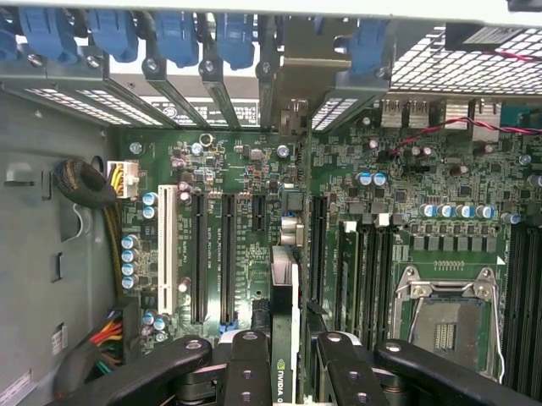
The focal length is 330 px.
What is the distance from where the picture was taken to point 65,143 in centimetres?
17.6

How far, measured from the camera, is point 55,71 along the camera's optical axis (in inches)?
4.60

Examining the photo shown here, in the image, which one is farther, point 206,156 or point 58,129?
point 206,156

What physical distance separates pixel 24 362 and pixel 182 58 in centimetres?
15.1

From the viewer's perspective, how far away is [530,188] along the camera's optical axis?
0.235 metres

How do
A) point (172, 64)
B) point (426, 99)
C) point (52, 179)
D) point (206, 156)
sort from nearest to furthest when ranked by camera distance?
point (172, 64) → point (52, 179) → point (426, 99) → point (206, 156)

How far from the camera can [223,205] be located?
23.0 cm

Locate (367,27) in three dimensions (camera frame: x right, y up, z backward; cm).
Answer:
(3.0, 5.5, -10.2)

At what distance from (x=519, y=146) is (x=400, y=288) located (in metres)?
0.130

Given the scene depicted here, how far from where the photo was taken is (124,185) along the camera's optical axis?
0.670 ft

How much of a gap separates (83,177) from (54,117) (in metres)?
0.032

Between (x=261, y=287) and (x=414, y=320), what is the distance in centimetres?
10.1

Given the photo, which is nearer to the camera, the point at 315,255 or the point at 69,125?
the point at 69,125

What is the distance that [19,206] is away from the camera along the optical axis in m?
0.144

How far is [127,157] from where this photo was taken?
0.226m

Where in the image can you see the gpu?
(284, 287)

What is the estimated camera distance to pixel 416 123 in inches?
8.43

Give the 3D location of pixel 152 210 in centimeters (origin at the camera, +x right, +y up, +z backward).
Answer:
(-7.9, -0.2, -22.4)
